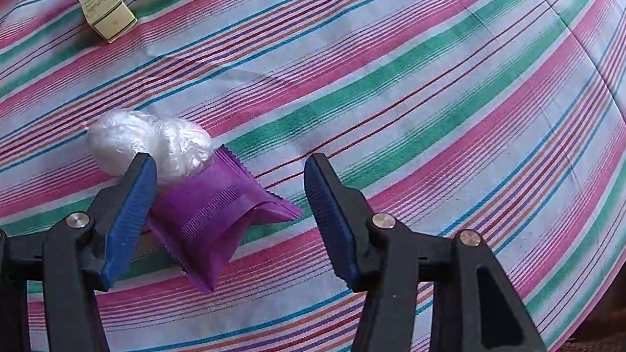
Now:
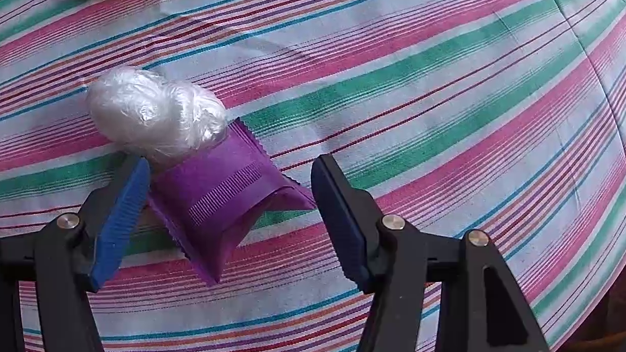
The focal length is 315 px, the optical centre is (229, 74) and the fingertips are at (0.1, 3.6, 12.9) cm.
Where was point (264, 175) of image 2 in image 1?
[244, 194]
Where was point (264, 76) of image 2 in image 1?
[244, 104]
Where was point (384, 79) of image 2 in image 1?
[357, 93]
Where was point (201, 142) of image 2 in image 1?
[190, 169]
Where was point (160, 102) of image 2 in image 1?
[150, 138]
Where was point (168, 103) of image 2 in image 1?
[157, 138]
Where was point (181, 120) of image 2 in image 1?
[170, 152]
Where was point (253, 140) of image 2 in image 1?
[238, 163]
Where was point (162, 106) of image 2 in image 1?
[152, 141]
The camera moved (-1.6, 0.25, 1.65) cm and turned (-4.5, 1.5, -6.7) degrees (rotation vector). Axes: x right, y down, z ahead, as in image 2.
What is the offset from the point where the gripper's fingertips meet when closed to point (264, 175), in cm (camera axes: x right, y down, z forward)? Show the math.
Match in image 1: (244, 194)
Lens distortion: small
Corrected for the turn = (244, 194) rotated by (4.5, -1.5, 6.7) degrees = (223, 167)
Shift in x = 223 - 264 = -41 px
Pixels from centre = 223 - 229 = -6 px
Depth = (focal length × move right - pixels from centre × move ahead) / shift = (315 × (-1.6) - (-6) × 1.65) / (-41) = (-504 - (-9.9)) / (-41) = -494.1 / (-41) = 12.1 cm
Right of the camera ≈ 1.4 cm
Down from the camera ≈ 4.0 cm
From the fingertips = (right, down, depth) - fingertips = (1.4, 4.0, 12.1) - (0.1, 3.6, 12.9) = (1.3, 0.4, -0.8) cm
Would closing now pinch that exact spot? yes
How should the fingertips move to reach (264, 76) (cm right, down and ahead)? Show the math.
Match in image 1: (244, 104)
Lens distortion: small
Corrected for the turn = (244, 104) rotated by (4.5, -1.5, 6.7) degrees = (234, 80)
Shift in x = 234 - 264 = -30 px
Pixels from centre = 234 - 229 = 5 px
Depth = (focal length × move right - pixels from centre × move ahead) / shift = (315 × (-1.6) - 5 × 1.65) / (-30) = (-504 - 8.25) / (-30) = -512.25 / (-30) = 17.1 cm
Right of the camera = (x - centre x) × depth / focal length = (264 - 229) × 17.1 / 315 = 1.9 cm
Down from the camera = (y - centre y) × depth / focal length = (76 - 74) × 17.1 / 315 = 0.1 cm
From the fingertips = (right, down, depth) - fingertips = (1.9, 0.1, 17.1) - (0.1, 3.6, 12.9) = (1.8, -3.5, 4.2) cm
Would closing now pinch that exact spot? no
